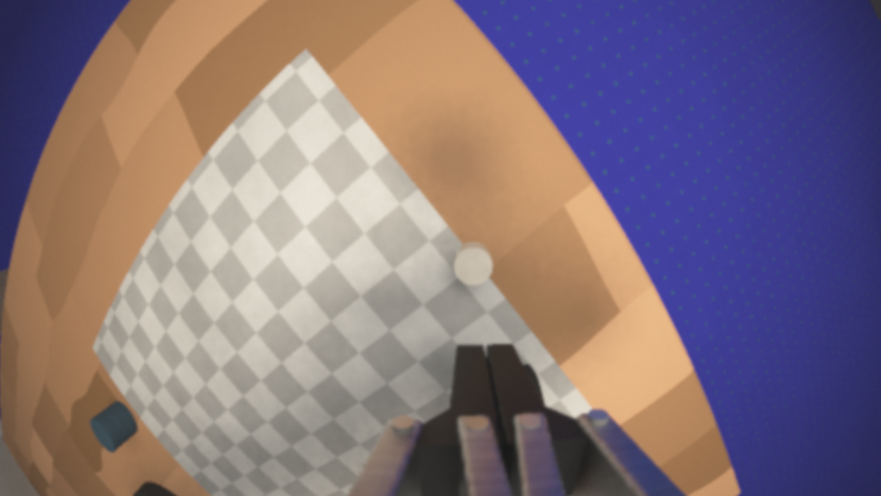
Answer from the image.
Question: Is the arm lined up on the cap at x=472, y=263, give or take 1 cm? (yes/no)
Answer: no

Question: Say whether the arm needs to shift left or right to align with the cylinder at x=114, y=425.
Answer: The answer is left.

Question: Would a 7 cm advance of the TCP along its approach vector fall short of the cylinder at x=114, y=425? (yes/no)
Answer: no

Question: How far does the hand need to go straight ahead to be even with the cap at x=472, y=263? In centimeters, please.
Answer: Approximately 3.0 cm.

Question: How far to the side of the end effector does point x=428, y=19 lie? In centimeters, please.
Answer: Around 2.1 cm to the left.

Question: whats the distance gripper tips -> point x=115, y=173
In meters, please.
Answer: 0.241 m.

